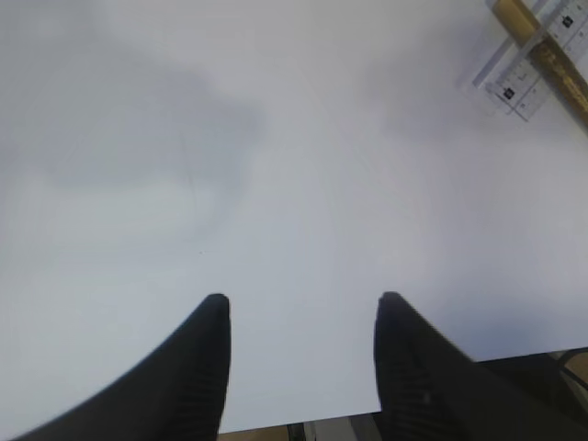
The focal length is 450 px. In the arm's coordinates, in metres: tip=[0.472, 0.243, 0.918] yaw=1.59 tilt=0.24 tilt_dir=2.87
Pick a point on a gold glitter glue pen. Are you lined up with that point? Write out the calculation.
Gold glitter glue pen: pixel (548, 57)
Going straight down, the gripper lands at: (282, 226)
Offset right in the image ≈ 0.140 m
Offset up in the image ≈ 0.092 m
Image right, in the arm's axes = (cos(yaw), sin(yaw)) = (cos(1.59), sin(1.59)) = (-0.019, 1.000)
Image up, in the arm's axes = (-sin(yaw), cos(yaw)) = (-1.000, -0.019)
Move = offset right × image right + offset up × image up = 0.140 × (-0.019, 1.000) + 0.092 × (-1.000, -0.019) = (-0.095, 0.138) m
New position = tip + move = (0.472, 0.243) + (-0.095, 0.138) = (0.377, 0.381) m
Distance to move = √((-0.095)² + 0.138²) = 0.168 m
Lined up (within 0.02 m)? 0.168 ≥ 0.02, so no
